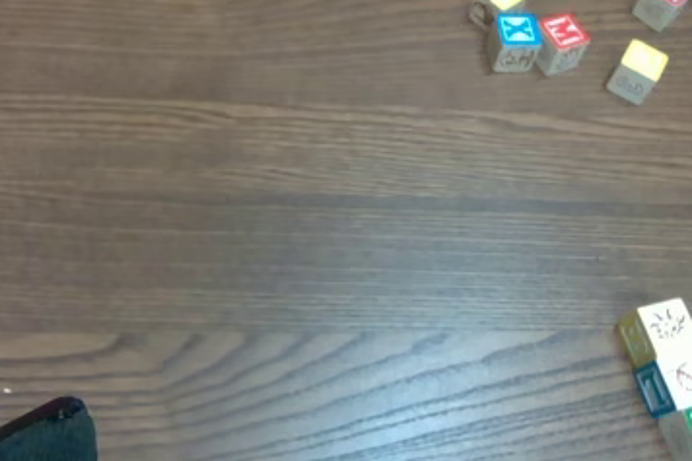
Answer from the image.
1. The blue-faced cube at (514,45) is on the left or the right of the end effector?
For the blue-faced cube at (514,45), it's right.
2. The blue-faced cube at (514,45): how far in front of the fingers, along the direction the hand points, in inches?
15.3 in or so.
